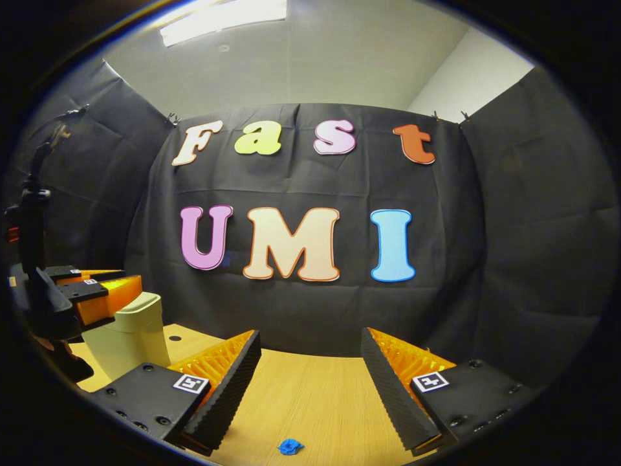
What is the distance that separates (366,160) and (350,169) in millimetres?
84

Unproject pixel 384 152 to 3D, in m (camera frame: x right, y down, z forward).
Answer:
(0.307, -0.389, 0.800)

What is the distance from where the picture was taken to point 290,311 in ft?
2.172

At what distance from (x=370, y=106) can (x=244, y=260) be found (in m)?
1.059

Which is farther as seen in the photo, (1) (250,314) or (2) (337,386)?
(1) (250,314)

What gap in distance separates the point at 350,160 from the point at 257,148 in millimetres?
419

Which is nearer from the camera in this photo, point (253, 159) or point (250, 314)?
point (250, 314)

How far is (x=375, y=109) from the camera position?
2.975ft

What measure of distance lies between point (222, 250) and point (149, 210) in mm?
526

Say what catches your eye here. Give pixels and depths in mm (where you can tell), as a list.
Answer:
- dark stand (32,221)
- wooden table (312,395): 383 mm
- small blue crumpled paper (290,446)
- bin (131,336)

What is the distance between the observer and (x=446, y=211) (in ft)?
2.199

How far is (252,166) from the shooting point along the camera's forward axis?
85.1 centimetres

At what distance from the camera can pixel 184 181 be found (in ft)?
2.882

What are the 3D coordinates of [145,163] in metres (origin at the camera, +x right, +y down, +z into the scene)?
(-0.934, -0.488, 0.886)

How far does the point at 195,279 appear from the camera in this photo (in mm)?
744

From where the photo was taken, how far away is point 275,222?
742mm

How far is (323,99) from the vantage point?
5.722 ft

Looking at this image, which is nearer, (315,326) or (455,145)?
(315,326)
